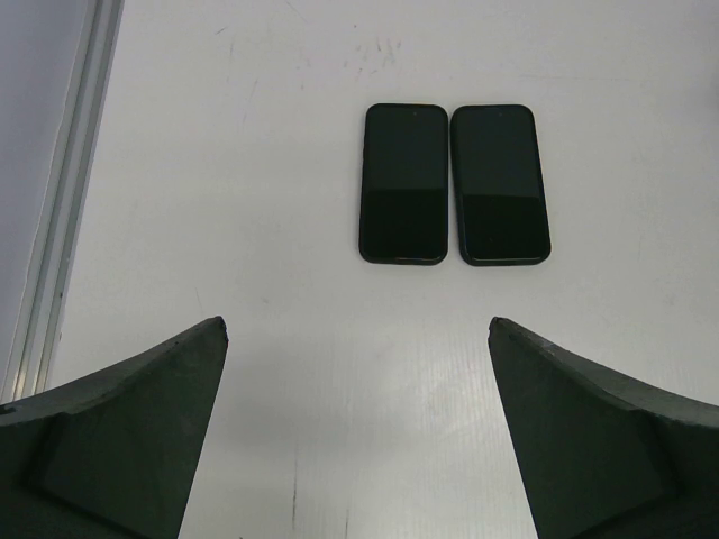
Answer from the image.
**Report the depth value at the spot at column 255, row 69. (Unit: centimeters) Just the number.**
43

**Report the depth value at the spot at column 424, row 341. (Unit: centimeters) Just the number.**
36

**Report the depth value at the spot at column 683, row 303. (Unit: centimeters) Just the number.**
37

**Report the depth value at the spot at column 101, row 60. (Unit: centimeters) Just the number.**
46

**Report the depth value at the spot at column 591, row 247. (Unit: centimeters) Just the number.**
38

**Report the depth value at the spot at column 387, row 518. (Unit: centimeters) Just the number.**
33

